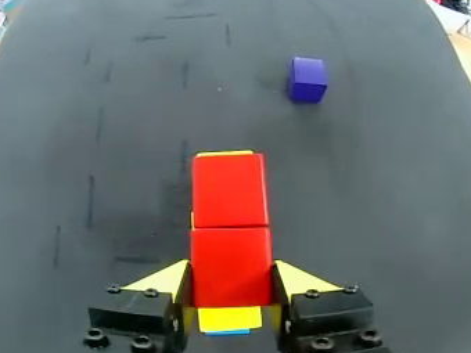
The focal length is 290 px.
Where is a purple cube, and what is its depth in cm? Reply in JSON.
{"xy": [308, 78], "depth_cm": 24.9}
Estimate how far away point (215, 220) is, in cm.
10.6
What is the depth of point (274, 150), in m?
0.255
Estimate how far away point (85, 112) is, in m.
0.267
